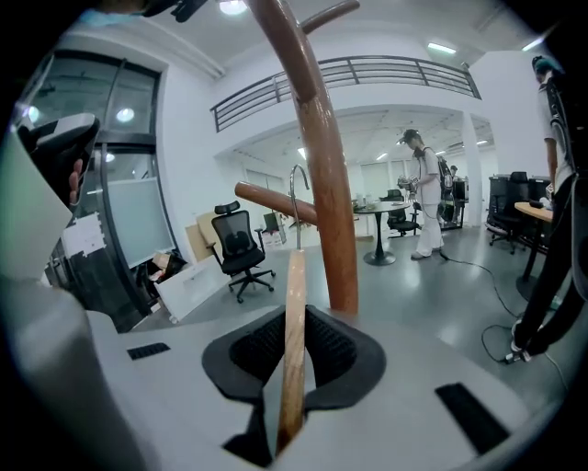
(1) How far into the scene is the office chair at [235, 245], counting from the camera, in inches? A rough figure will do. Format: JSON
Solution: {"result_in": 76}
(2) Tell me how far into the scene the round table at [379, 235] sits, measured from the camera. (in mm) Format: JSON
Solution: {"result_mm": 1753}
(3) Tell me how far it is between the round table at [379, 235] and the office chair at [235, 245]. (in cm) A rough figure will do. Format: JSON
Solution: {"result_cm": 205}
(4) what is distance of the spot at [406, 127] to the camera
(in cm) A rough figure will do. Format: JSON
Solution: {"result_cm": 262}
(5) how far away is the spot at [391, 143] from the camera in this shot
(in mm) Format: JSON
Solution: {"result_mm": 3961}
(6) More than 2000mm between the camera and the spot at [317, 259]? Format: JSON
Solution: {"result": true}
